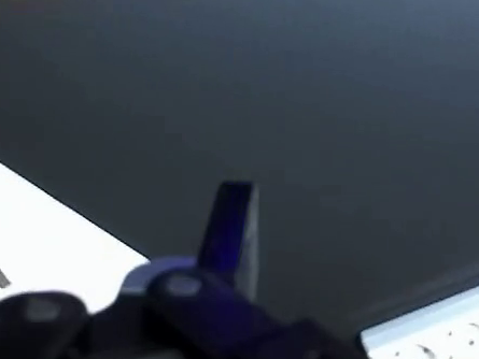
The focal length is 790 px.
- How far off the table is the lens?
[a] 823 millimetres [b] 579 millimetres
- b
